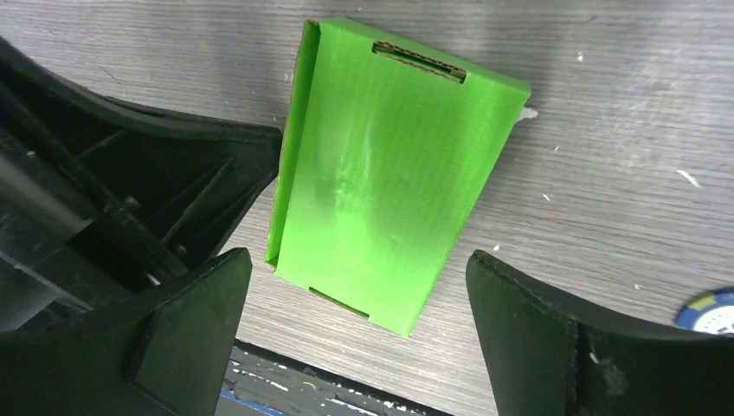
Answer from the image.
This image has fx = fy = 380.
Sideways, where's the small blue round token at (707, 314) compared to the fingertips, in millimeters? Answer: 147 mm right
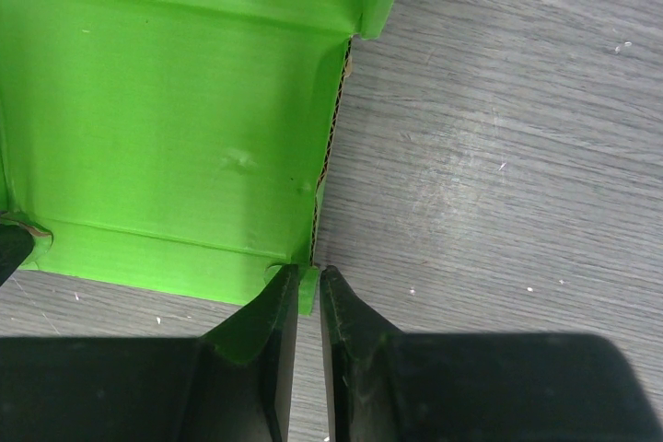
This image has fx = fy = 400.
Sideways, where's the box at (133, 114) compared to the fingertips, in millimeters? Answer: 57 mm left
